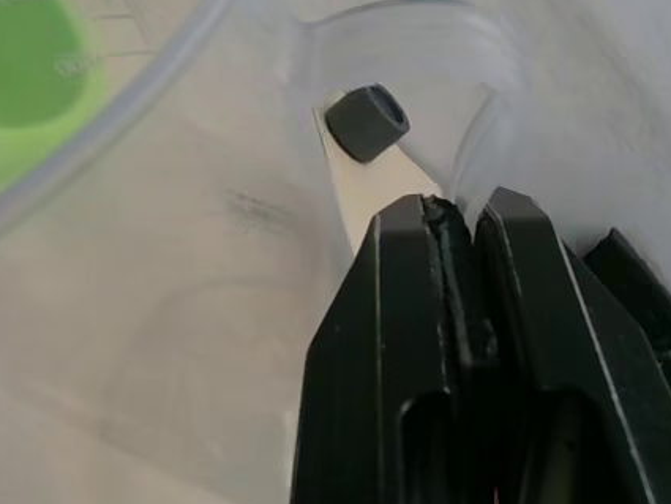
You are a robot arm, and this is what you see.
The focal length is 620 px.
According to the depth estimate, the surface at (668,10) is 56 cm from the camera.
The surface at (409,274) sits 7 cm from the camera.
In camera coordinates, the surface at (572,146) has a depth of 69 cm.
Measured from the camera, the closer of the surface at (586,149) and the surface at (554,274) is the surface at (554,274).
